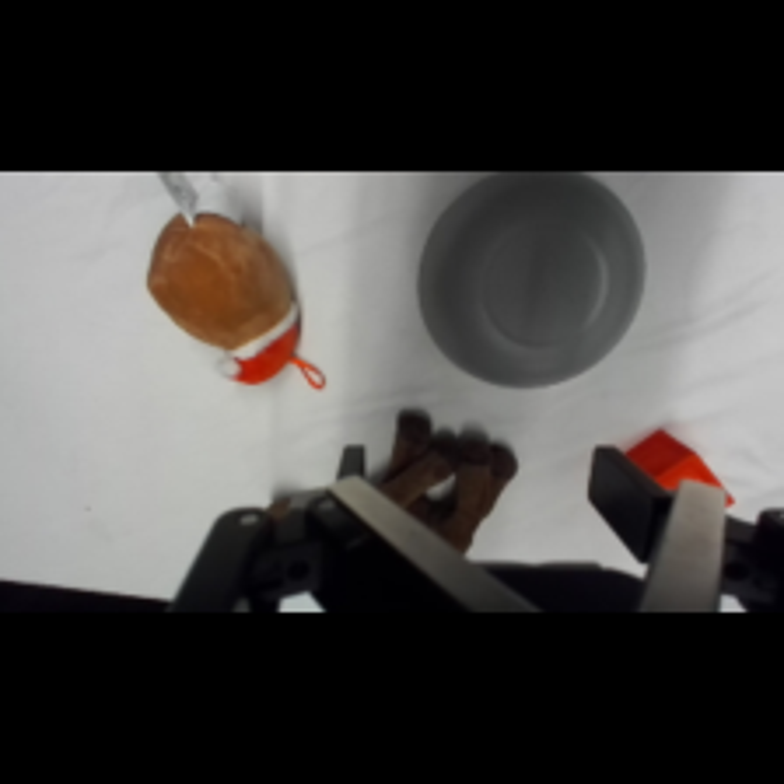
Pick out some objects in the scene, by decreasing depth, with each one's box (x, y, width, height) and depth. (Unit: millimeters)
- brown plush toy: [382, 413, 136, 140], 377 mm
- red block: [626, 430, 109, 78], 356 mm
- gray bowl: [420, 172, 224, 216], 294 mm
- orange brown toy: [147, 214, 179, 174], 286 mm

